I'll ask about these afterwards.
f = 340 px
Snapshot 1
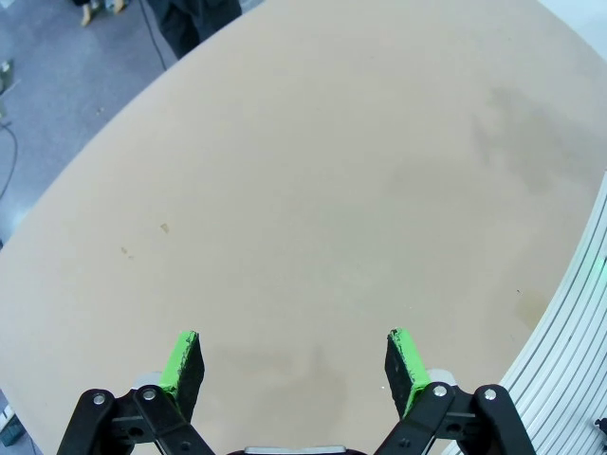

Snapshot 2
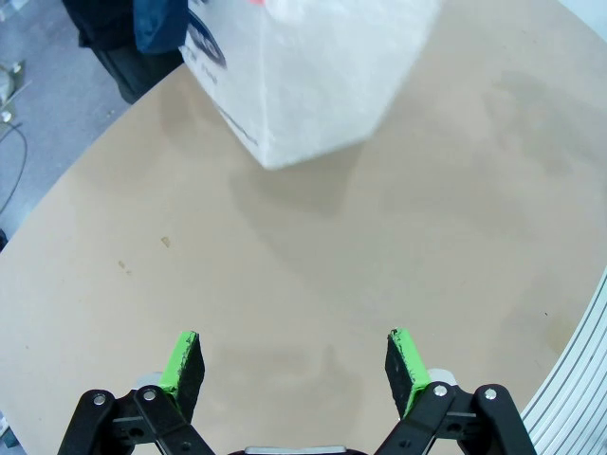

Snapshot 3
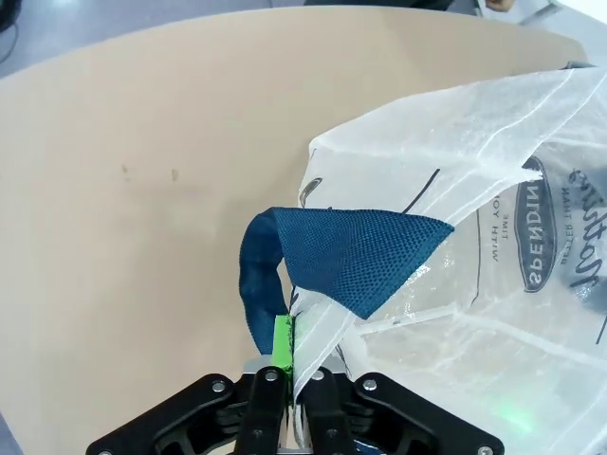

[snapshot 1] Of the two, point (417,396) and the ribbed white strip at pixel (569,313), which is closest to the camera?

Point (417,396).

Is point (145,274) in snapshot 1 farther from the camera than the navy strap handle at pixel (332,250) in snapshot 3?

Yes.

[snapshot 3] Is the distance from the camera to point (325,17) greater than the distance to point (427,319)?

Yes.

